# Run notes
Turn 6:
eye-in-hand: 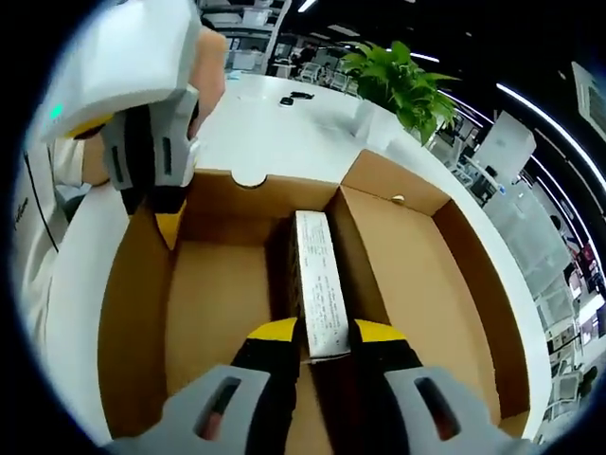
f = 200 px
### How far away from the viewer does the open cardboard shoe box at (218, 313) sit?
14.7 cm.

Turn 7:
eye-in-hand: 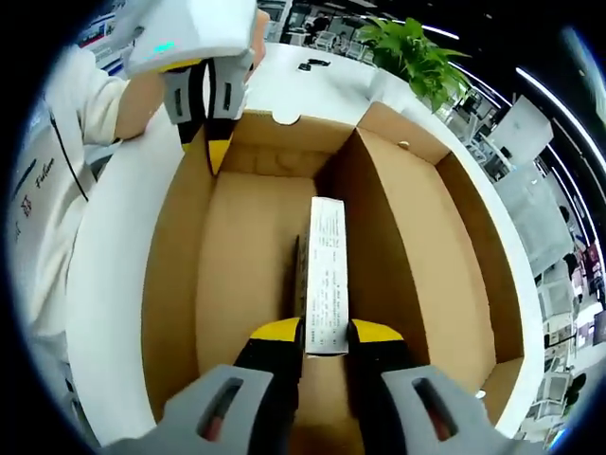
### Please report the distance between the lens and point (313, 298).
11.4 cm.

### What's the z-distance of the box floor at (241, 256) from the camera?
18.0 cm.

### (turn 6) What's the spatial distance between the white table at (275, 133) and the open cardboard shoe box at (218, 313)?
39.4 cm.

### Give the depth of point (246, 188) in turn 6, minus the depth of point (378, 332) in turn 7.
5.7 cm.

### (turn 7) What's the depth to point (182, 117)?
12.2 cm.

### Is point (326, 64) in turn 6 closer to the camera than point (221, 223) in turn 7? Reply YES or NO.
NO.

